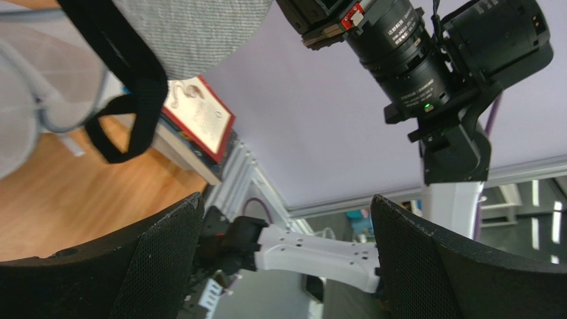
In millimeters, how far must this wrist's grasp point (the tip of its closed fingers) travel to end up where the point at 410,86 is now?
168

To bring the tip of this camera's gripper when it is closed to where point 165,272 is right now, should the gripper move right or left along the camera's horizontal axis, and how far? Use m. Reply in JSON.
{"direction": "left", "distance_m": 0.043}

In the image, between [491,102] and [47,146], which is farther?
[47,146]

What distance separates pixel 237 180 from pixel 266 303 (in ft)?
1.009

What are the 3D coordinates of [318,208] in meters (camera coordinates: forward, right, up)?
(0.853, 0.091, -0.135)

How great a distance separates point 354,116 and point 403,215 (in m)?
0.571

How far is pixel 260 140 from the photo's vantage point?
75.5 cm

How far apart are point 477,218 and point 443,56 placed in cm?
19.6

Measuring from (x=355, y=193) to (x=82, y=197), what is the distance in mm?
628

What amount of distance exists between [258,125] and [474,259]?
0.676 m

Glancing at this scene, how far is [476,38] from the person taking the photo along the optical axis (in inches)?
8.53

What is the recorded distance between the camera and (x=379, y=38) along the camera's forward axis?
0.733 feet

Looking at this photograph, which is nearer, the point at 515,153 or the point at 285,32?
the point at 285,32

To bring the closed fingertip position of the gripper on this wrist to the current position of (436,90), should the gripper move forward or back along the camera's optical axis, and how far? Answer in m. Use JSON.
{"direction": "forward", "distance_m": 0.098}

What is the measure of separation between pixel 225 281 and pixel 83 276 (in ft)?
1.876

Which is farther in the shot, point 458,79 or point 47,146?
point 47,146

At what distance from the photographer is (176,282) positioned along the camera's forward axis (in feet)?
0.368

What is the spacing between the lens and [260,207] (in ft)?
2.533

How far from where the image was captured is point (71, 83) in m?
0.360

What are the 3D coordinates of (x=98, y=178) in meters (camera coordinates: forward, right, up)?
(0.424, -0.281, -0.024)

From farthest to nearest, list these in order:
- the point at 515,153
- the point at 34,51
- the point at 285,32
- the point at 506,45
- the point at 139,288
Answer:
the point at 515,153
the point at 285,32
the point at 34,51
the point at 506,45
the point at 139,288

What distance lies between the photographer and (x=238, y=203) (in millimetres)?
693

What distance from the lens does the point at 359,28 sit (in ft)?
0.667

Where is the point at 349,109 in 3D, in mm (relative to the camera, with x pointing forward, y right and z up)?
(647, 140, 119)

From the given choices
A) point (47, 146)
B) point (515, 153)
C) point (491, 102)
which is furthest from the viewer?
point (515, 153)

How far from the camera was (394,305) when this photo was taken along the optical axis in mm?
112

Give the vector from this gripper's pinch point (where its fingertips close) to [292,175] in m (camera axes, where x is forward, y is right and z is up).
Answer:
(0.662, 0.015, -0.017)
